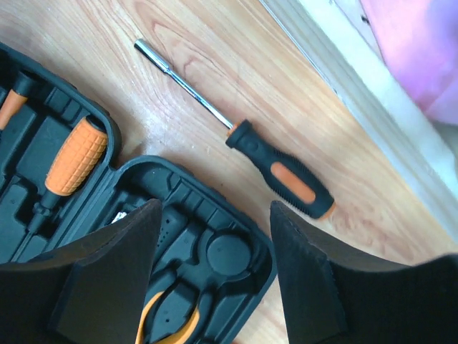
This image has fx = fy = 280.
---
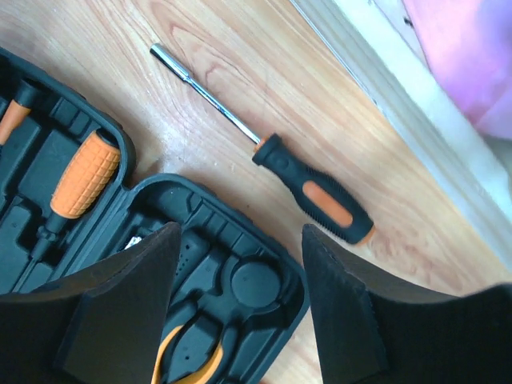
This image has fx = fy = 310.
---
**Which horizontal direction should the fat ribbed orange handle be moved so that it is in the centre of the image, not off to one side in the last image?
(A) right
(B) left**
(A)

